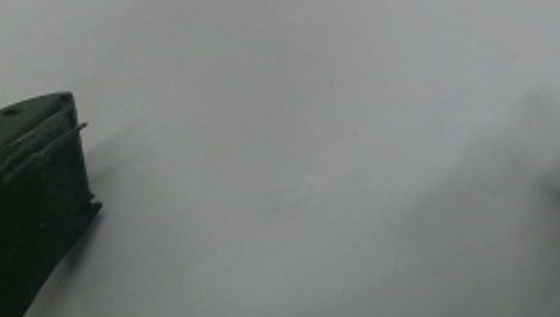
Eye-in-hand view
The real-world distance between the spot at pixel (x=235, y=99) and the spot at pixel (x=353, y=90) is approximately 2.5 centimeters.
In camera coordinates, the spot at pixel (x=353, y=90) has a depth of 10.5 centimeters.
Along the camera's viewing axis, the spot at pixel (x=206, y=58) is 10.7 centimeters out.
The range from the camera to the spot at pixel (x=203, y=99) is 10.4 centimeters.
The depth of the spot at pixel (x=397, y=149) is 10.0 centimeters.
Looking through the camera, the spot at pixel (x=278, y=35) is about 10.9 centimeters away.
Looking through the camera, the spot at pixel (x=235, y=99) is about 10.4 centimeters away.
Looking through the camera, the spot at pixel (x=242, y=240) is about 9.4 centimeters away.
